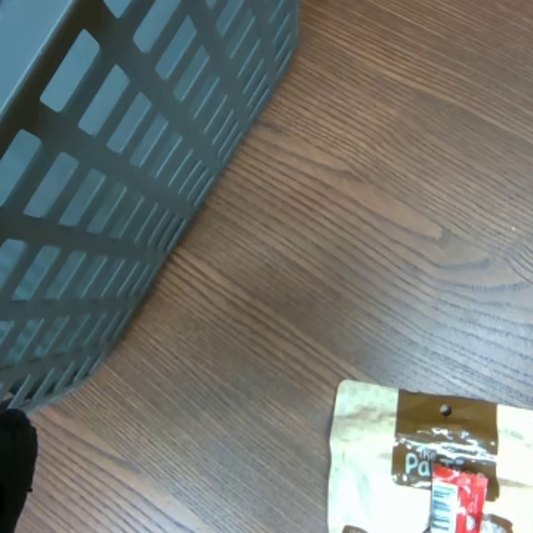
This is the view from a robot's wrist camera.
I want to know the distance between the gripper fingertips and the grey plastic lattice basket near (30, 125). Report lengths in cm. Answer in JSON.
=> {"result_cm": 11.7}
